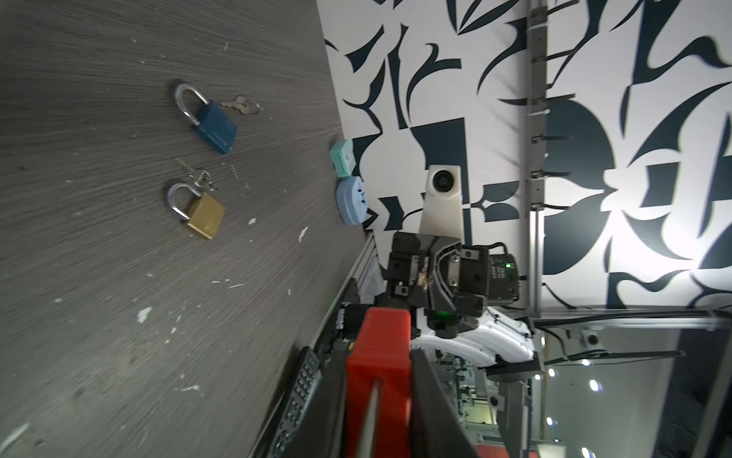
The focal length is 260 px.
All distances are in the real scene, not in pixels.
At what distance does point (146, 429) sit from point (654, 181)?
0.923m

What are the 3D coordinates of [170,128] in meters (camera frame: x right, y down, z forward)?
(-0.174, -0.084, 0.233)

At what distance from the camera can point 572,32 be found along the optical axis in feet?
1.628

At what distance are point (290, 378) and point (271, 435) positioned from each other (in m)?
0.065

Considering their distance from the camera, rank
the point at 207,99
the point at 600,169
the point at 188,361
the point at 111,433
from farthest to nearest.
the point at 600,169
the point at 207,99
the point at 188,361
the point at 111,433

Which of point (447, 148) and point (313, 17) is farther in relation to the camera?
point (447, 148)

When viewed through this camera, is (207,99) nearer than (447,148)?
Yes

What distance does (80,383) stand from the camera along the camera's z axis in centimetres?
17.4

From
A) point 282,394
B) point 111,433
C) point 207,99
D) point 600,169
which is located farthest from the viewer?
point 600,169

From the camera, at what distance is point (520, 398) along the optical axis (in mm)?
632

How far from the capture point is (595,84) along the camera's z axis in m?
0.518

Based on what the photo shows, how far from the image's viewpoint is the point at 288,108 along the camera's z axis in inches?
16.21

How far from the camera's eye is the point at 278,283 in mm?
361

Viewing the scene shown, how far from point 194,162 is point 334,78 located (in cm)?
50.5

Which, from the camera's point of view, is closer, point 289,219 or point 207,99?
point 207,99

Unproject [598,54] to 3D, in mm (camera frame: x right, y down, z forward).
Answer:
(480, -336, 499)

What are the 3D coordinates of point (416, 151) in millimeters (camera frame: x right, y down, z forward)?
(134, -190, 667)

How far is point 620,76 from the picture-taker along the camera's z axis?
504 millimetres

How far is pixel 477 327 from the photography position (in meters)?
0.389

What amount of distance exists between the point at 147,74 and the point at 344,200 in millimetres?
369

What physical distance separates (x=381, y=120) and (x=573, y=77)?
1.406 ft

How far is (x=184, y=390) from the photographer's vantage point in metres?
0.234

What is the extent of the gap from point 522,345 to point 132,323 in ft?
1.692
